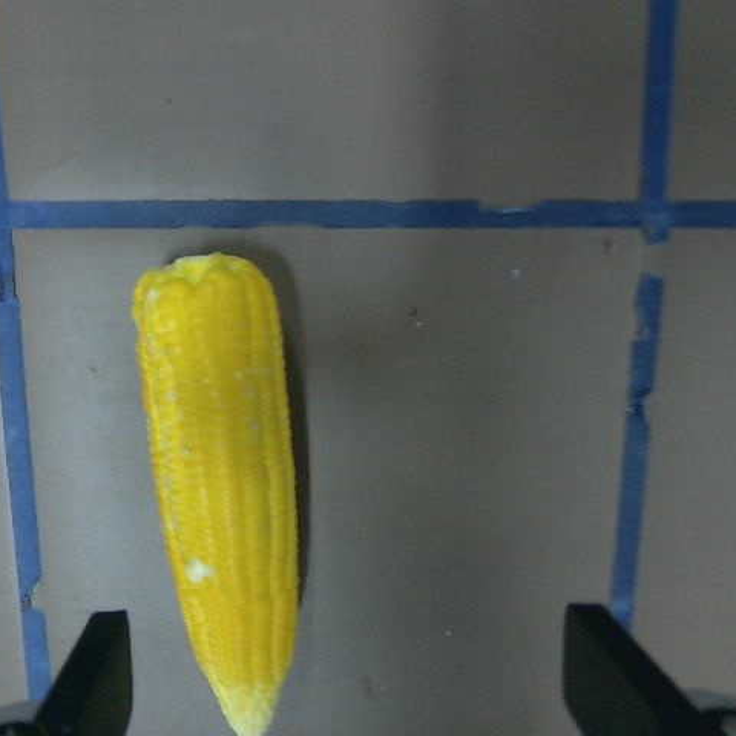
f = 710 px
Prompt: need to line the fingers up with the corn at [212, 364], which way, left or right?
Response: Left, judging by the image.

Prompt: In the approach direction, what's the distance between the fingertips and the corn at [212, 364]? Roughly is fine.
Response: 3 in along the approach axis.

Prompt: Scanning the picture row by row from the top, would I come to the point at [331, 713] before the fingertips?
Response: No.

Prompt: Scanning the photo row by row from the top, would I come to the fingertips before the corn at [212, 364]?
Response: No.

